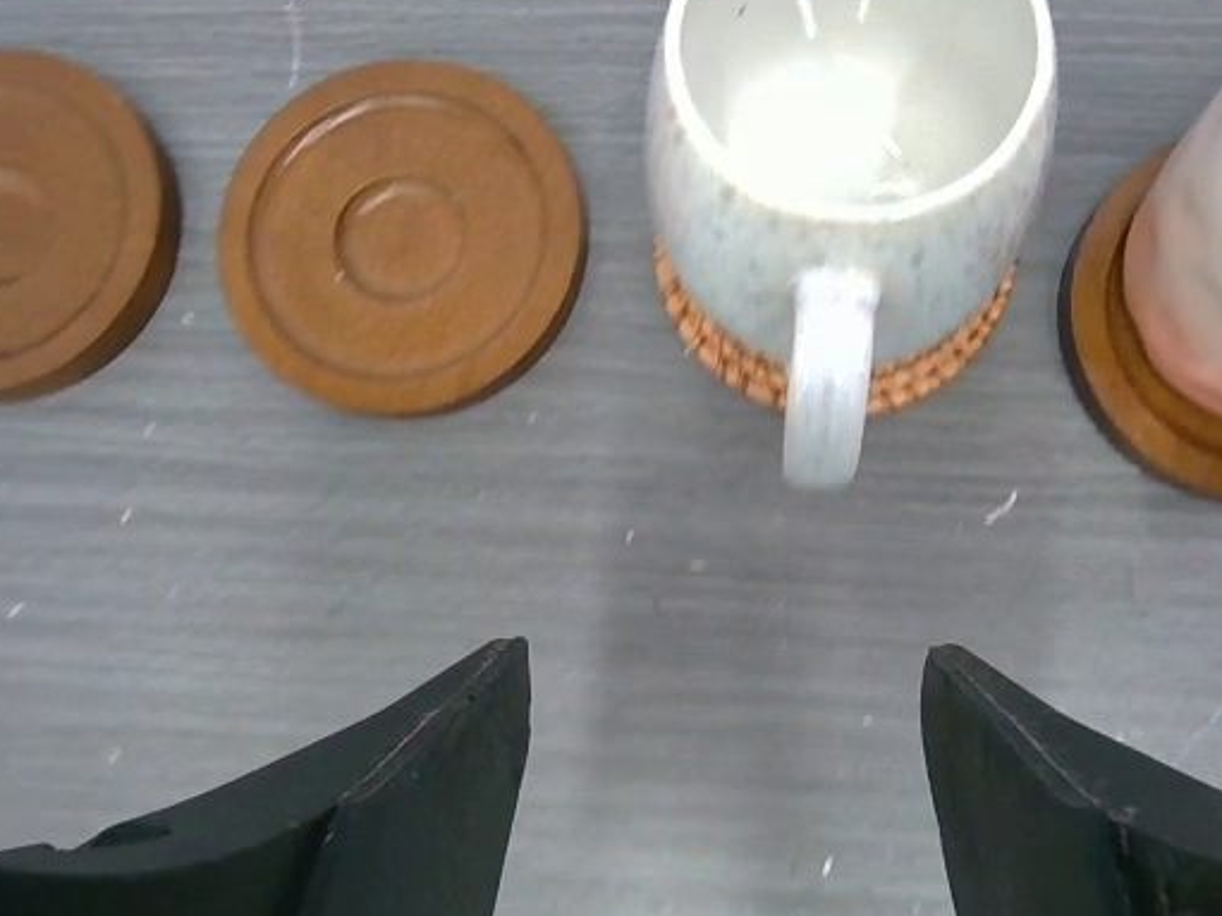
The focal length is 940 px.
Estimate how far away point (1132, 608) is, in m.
0.263
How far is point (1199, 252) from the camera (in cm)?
20.8
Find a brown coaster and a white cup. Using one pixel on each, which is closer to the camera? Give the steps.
Brown coaster: pixel (400, 240), depth ≈ 27.8 cm
White cup: pixel (852, 120), depth ≈ 22.9 cm
Depths: 22.9 < 27.8
Closer: white cup
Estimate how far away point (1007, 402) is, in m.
0.271
